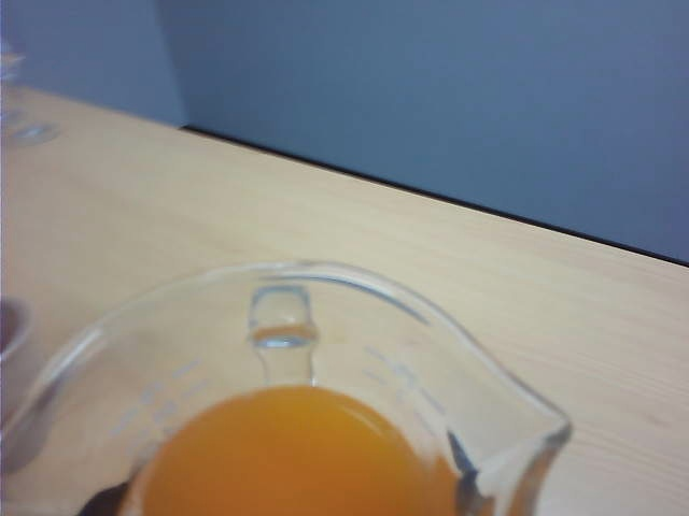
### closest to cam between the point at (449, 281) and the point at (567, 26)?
The point at (449, 281).

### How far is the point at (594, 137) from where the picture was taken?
134 centimeters.

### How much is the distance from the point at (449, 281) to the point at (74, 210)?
42 centimeters.

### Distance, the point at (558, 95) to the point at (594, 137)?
15 centimeters.

